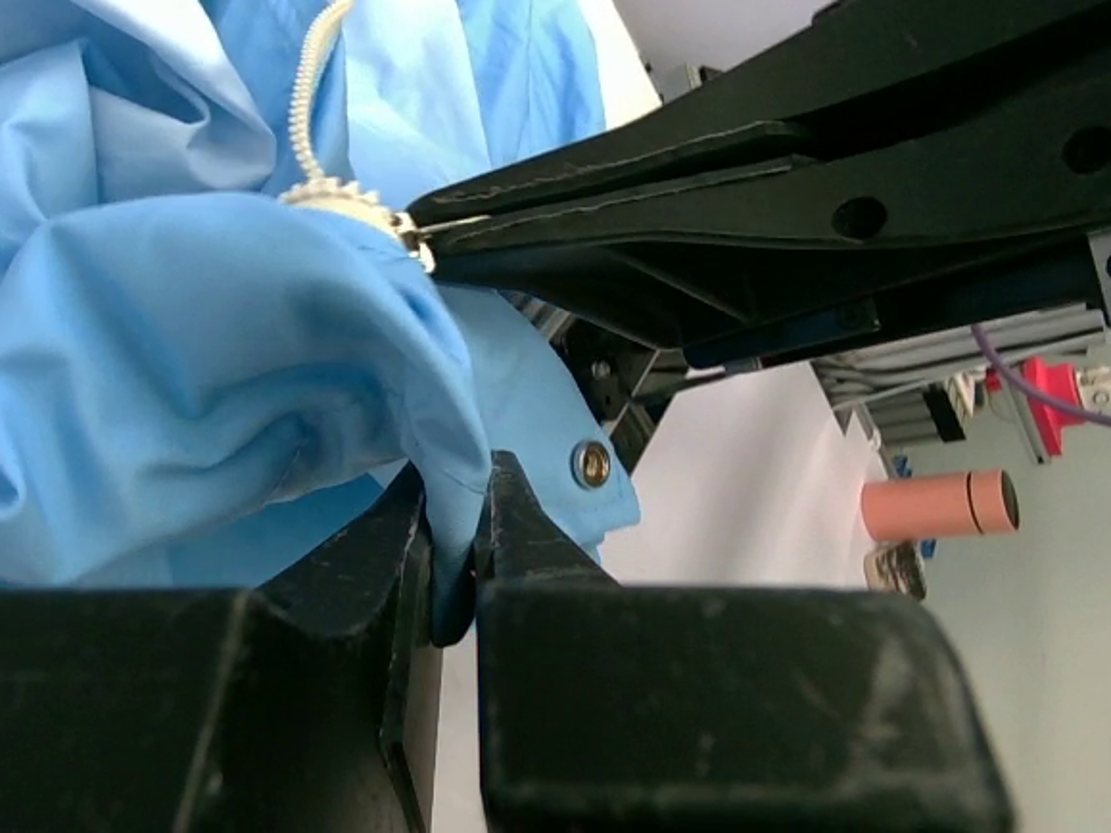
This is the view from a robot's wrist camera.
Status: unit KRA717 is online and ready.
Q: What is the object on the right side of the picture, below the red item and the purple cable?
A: A pinkish-orange cylinder with a dark band
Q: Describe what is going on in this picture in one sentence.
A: Black grippers are holding a piece of light blue fabric and a cream-coloured zip over a white surface.
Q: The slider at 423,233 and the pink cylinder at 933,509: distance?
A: 78.3 centimeters
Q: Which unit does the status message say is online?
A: The unit that is online is KRA717.
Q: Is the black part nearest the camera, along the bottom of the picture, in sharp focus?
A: No, it looks blurry.
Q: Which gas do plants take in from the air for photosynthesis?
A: Carbon dioxide
